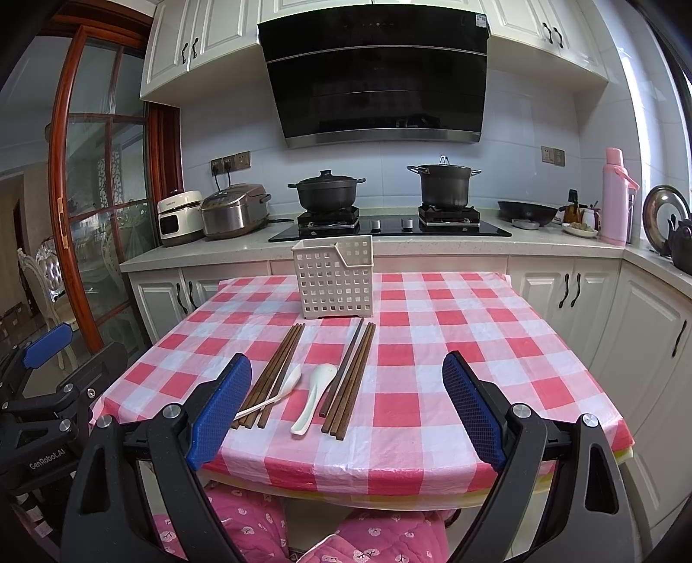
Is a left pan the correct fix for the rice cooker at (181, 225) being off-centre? yes
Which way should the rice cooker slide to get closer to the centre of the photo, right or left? right
